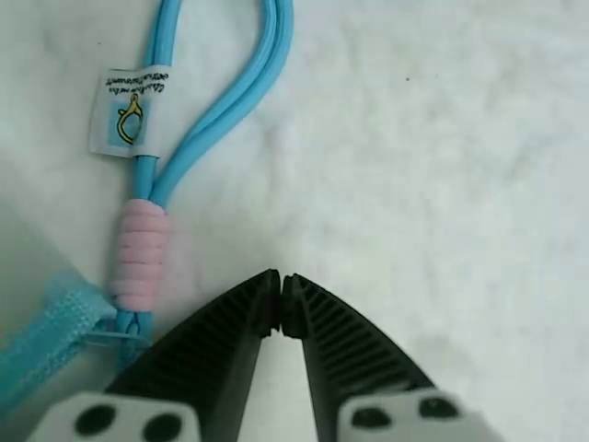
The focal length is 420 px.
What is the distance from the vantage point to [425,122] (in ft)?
0.567

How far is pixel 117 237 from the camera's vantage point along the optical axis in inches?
6.37

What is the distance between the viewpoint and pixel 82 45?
0.171 meters

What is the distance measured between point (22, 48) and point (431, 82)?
167mm

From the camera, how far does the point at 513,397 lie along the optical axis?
6.17 inches

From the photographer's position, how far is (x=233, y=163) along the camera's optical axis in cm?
16.3

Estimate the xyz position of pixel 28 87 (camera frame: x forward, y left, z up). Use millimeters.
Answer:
(168, 106, 52)

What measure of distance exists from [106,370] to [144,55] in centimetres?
12.5

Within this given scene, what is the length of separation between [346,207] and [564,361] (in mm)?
102

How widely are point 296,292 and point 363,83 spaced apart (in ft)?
0.326

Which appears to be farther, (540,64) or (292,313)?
(540,64)

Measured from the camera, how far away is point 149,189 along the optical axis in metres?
0.162

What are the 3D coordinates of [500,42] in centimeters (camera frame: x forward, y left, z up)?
(17.5, -8.8, 7.3)

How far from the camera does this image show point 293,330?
11.9cm

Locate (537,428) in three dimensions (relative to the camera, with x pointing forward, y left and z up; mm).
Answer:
(156, -93, -80)

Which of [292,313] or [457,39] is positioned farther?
[457,39]

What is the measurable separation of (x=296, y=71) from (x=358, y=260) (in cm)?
8.0

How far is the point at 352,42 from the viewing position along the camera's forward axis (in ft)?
0.579

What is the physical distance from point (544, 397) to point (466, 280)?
5.2 centimetres

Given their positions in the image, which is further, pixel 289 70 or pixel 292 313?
pixel 289 70

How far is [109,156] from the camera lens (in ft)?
0.546
